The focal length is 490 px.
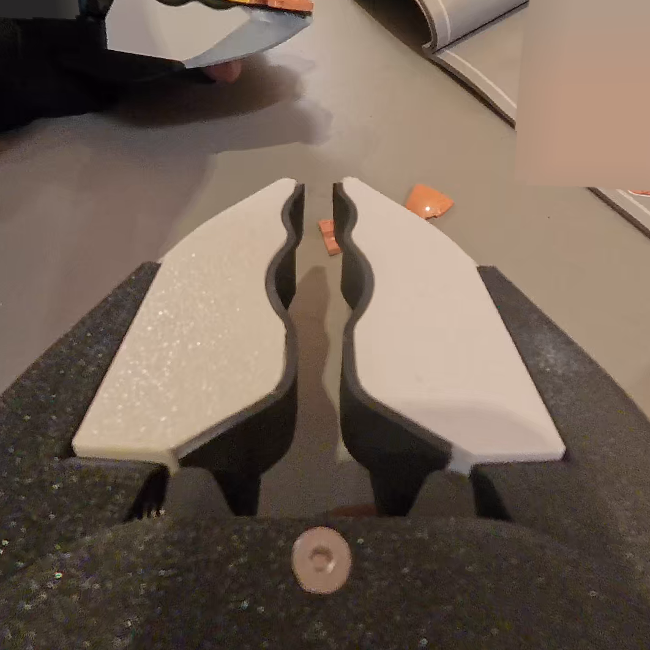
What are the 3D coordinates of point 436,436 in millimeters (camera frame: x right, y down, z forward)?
(15, 13, 70)

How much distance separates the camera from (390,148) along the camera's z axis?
216mm

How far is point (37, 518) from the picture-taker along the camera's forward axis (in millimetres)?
62

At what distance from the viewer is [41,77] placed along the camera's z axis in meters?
0.264

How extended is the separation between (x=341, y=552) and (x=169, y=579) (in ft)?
0.056

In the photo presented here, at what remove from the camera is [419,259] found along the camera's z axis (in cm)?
9.7

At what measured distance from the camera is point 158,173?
25.0cm

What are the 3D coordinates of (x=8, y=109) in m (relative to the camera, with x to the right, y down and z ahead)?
(-0.200, -0.137, 0.286)

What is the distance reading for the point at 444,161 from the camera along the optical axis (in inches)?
8.10

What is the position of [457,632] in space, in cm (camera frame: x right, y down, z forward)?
(1.2, 2.7, 5.2)

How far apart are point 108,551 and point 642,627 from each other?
5.2cm

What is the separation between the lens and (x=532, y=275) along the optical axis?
0.578ft

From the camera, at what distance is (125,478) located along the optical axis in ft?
0.215

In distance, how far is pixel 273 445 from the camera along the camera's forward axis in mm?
79
